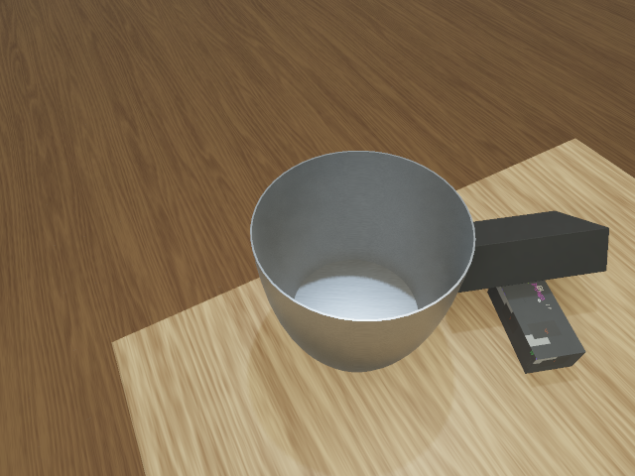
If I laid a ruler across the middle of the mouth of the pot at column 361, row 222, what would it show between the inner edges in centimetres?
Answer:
18.4
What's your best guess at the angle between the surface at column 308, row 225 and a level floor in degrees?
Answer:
80
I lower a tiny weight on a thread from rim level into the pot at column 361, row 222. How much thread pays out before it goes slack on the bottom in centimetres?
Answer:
14.7
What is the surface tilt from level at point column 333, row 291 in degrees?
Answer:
0
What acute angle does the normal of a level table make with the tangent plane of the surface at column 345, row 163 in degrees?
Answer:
0
